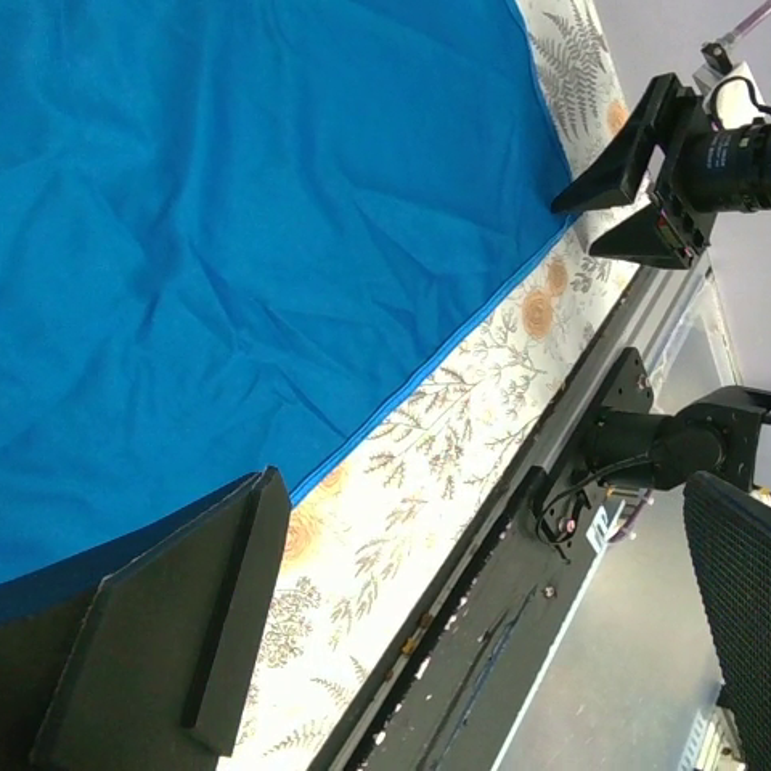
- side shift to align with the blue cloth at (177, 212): Left: 0.14 meters.
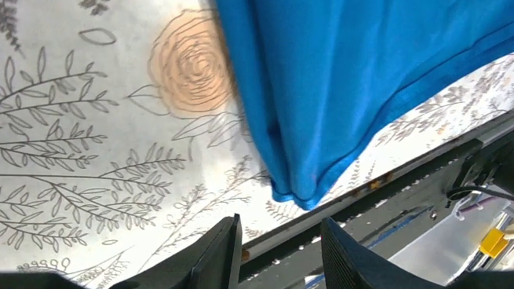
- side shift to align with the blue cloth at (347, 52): Right: 0.03 meters.
